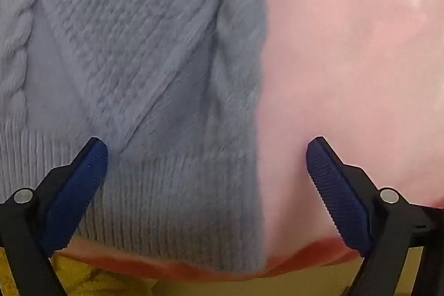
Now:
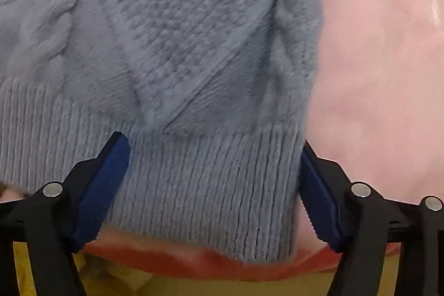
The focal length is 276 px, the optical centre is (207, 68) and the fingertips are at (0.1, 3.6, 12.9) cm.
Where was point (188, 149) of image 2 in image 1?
[144, 173]
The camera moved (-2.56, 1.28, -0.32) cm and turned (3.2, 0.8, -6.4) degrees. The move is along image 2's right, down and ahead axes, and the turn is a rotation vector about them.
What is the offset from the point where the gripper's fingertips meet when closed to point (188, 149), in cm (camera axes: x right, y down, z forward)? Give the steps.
Same point in image 1: (144, 173)
Lens distortion: too large to triangulate
Depth: about 10.4 cm
Right of the camera = (x - centre x) * depth / focal length = (188 - 207) * 10.4 / 276 = -0.7 cm
Down from the camera = (y - centre y) * depth / focal length = (149 - 68) * 10.4 / 276 = 3.1 cm
From the fingertips = (right, down, depth) - fingertips = (-0.7, 3.1, 10.4) - (0.1, 3.6, 12.9) = (-0.8, -0.5, -2.5) cm
If I closed now, would that point be between the fingertips? maybe
